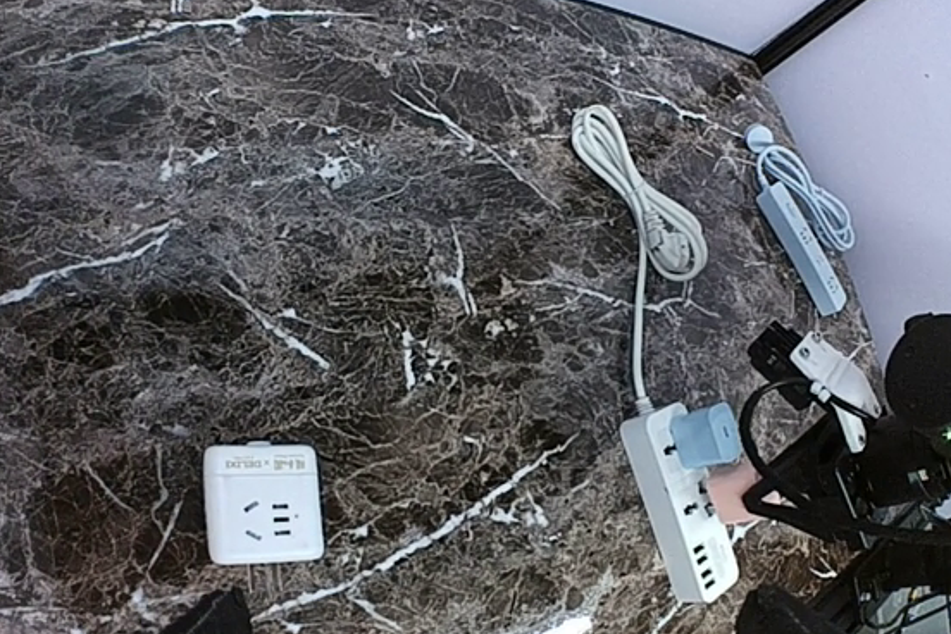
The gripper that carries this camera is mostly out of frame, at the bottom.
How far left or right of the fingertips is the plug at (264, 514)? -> Maybe 10.9 centimetres to the left.
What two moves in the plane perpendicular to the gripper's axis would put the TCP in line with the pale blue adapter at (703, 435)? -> Move 14.7 centimetres to the right and 14.7 centimetres down.
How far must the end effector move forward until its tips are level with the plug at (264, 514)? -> The plug at (264, 514) is 13.3 centimetres ahead.
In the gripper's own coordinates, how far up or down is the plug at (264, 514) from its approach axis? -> In the gripper frame, the vertical correction needed to align with the plug at (264, 514) is 10.2 centimetres down.
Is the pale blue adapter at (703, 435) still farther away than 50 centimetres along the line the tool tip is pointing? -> No
